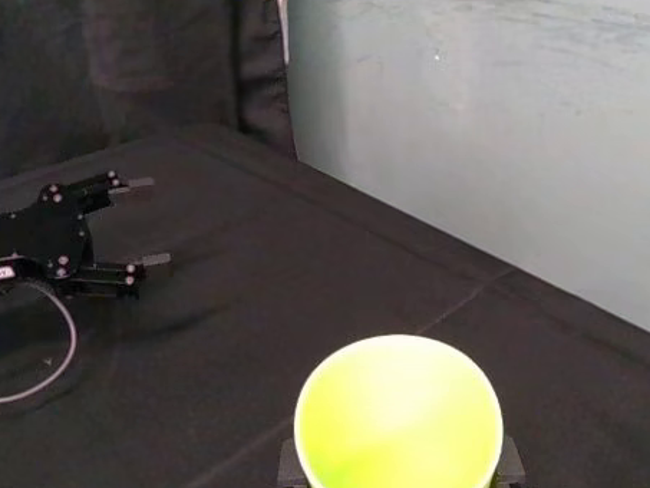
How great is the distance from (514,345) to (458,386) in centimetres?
26.3

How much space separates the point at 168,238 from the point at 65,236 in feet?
0.671

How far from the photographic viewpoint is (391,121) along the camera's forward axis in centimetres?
98.9

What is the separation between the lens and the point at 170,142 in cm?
83.0

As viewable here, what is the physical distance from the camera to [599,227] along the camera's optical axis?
709 mm

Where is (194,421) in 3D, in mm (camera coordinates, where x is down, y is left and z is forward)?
(121, 89, 383)

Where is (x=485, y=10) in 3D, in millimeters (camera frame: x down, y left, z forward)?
(-304, -210, 746)

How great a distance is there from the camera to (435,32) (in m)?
0.832

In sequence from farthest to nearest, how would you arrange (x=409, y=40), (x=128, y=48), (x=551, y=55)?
(x=409, y=40), (x=128, y=48), (x=551, y=55)

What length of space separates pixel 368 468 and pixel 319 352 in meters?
0.240

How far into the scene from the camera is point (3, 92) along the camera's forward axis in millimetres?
732

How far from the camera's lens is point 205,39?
83.5 cm

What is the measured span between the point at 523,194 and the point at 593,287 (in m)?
0.163

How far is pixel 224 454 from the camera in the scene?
0.356 meters

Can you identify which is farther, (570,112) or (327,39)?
(327,39)

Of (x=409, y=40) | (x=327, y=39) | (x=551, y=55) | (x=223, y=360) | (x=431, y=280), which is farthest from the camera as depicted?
(x=327, y=39)

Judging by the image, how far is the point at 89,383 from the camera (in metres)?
0.425

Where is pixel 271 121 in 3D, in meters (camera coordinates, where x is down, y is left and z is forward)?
(-0.195, 0.084, 0.930)

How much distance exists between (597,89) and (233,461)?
0.574 m

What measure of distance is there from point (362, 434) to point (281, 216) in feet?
1.464

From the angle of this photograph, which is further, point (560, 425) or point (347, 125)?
point (347, 125)

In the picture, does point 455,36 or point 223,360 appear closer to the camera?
point 223,360

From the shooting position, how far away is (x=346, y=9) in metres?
0.980
